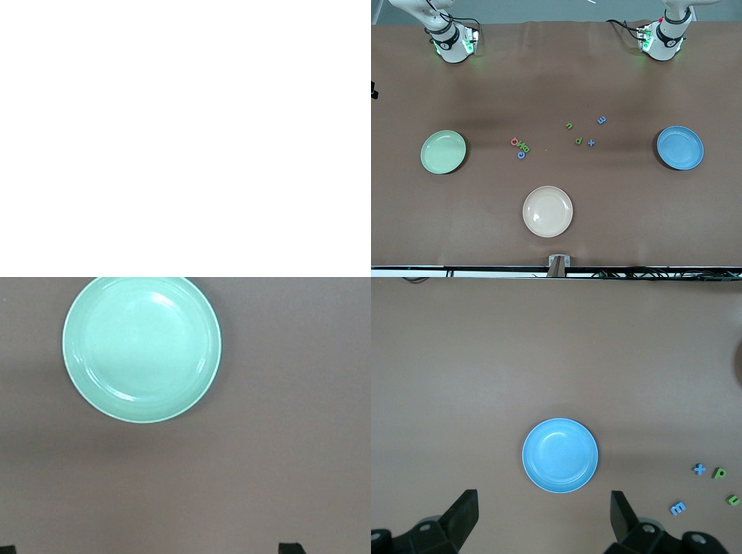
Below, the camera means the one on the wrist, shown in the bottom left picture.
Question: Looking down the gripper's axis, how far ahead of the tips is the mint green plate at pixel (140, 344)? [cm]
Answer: 42.1

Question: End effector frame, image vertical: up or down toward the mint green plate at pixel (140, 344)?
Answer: up

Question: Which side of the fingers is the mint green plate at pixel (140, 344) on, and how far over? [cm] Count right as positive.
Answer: -3.2

